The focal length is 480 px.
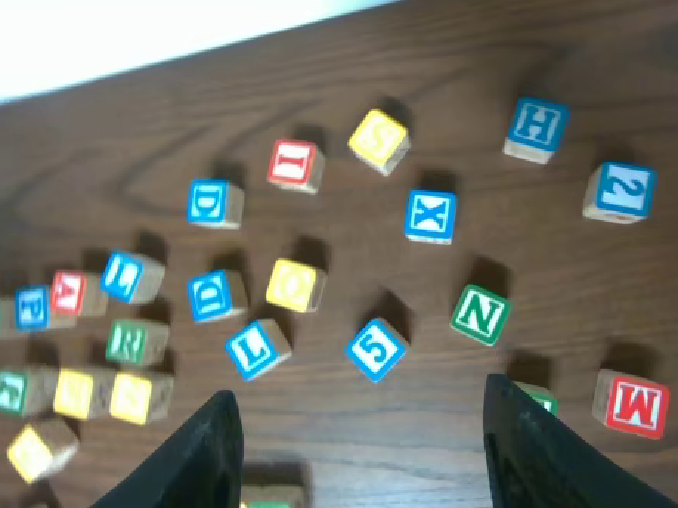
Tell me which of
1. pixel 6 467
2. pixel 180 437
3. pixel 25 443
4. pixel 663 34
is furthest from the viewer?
pixel 6 467

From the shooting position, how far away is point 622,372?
0.283 metres

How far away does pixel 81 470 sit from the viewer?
0.387m

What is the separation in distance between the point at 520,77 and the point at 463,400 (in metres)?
0.230

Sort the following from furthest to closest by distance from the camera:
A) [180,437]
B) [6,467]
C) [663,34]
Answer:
[6,467] → [663,34] → [180,437]

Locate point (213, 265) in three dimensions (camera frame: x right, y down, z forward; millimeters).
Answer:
(-97, 9, 376)

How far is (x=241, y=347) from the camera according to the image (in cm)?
33.1

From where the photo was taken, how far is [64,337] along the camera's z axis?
403 mm

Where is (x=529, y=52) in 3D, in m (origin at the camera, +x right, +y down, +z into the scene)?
(0.136, -0.144, 0.335)

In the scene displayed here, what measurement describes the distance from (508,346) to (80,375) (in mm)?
311

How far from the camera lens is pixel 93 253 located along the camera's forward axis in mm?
403

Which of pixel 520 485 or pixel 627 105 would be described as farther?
pixel 627 105

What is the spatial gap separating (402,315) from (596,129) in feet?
0.602

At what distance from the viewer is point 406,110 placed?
35.2cm

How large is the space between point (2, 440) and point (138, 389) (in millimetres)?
164

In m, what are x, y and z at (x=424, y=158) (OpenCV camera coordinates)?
(0.062, -0.069, 0.345)

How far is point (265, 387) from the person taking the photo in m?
0.356

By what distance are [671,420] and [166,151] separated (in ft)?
1.343

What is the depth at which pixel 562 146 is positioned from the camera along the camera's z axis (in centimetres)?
32.4

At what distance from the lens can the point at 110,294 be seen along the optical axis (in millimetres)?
395

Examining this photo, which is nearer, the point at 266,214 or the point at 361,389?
the point at 361,389

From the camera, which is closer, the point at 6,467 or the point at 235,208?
the point at 235,208

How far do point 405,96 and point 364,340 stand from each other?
0.593 ft
